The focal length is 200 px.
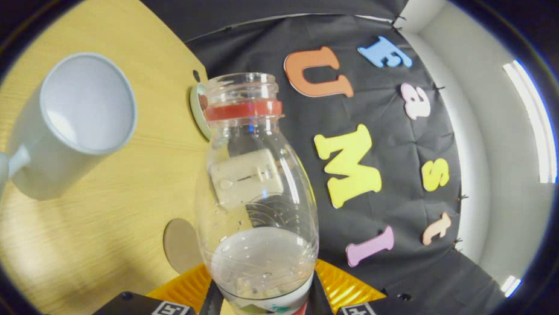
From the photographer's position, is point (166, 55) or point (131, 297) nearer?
point (131, 297)

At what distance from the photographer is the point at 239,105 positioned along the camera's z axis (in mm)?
77

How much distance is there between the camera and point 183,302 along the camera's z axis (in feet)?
0.209

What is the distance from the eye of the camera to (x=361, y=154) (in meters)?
0.856

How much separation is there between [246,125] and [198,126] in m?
0.524

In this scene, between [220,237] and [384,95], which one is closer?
[220,237]

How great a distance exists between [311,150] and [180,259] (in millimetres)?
676

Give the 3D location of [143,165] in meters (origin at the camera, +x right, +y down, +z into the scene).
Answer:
(-0.215, 0.008, 0.262)

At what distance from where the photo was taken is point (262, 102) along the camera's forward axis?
8.1cm

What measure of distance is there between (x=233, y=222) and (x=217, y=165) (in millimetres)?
28

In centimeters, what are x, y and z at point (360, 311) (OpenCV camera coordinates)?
(3.8, 7.3, 5.4)

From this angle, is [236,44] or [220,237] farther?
[236,44]

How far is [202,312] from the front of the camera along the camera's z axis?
5.8 centimetres

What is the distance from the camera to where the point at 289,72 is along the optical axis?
2.788 feet

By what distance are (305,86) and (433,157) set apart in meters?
0.894

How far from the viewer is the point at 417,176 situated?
916mm

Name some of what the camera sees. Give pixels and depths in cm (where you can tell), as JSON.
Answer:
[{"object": "cup", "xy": [67, 125]}, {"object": "uncapped bottle", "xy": [257, 201], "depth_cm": 7.7}]

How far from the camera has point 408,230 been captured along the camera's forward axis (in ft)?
2.863
